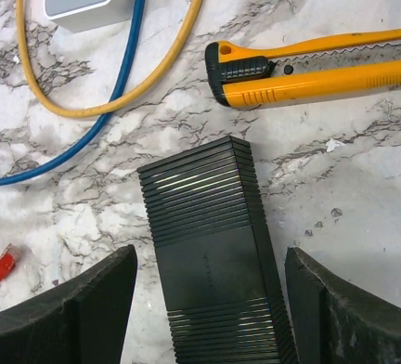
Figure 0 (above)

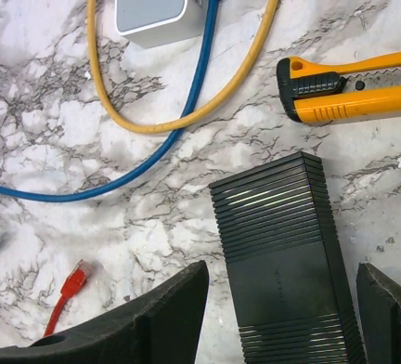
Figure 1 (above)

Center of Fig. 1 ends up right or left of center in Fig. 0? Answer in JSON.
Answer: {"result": "left"}
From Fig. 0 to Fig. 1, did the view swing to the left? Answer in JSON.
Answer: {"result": "yes"}
